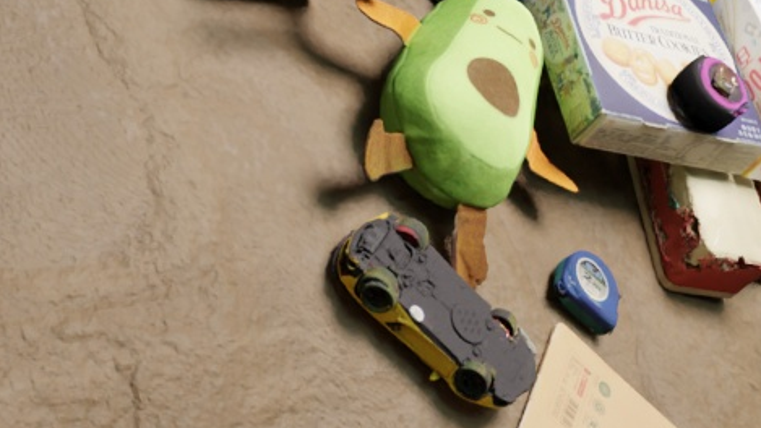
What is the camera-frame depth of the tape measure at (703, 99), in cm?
115.0
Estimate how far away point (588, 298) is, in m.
1.087
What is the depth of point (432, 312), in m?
0.941
